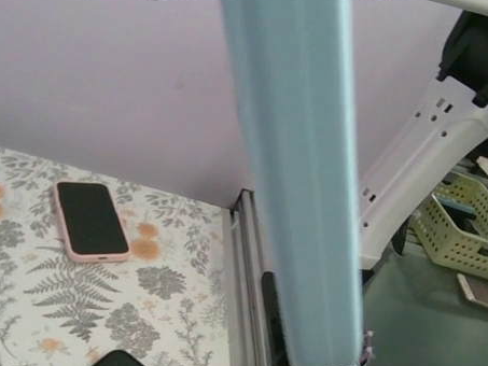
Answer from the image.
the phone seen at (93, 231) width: 8 cm
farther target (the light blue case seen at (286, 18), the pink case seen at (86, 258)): The pink case
